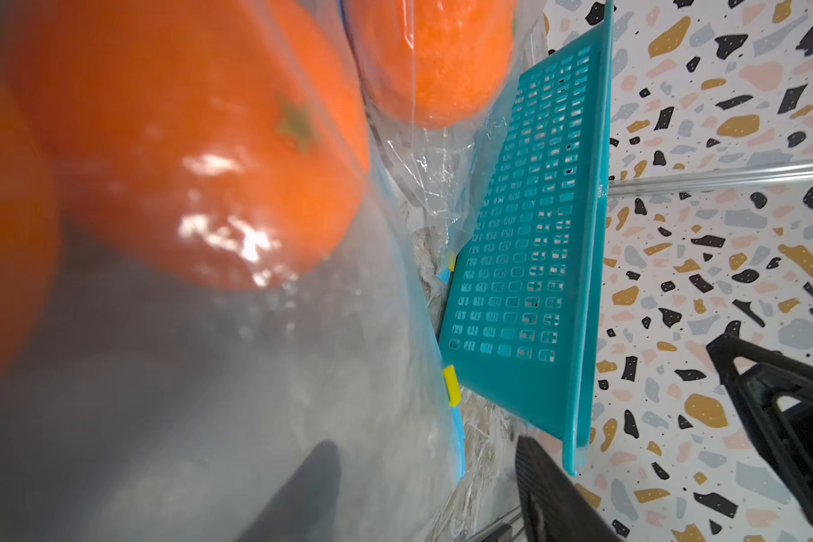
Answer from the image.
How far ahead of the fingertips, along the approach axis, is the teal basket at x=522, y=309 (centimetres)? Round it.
11

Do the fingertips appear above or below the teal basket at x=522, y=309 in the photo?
below

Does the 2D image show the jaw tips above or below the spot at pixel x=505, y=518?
above

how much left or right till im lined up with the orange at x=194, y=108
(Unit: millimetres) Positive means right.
-43

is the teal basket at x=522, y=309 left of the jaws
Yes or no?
no

